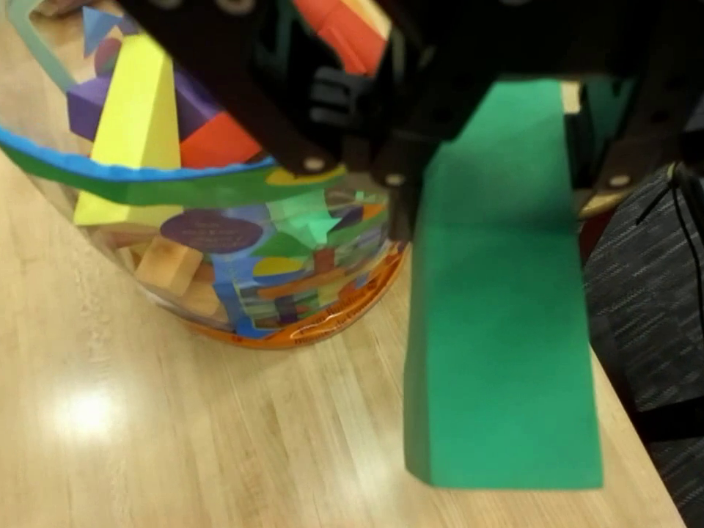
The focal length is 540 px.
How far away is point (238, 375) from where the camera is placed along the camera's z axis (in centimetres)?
34.3

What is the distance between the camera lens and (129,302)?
0.362 m

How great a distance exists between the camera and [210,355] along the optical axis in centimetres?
34.8

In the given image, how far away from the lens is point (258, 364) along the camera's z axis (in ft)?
1.130

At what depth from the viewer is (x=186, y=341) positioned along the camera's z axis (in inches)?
13.83

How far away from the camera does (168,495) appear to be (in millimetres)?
318

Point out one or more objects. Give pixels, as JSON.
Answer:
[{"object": "smooth green arch-shaped block", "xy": [507, 359]}]

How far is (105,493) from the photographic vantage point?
12.48 inches
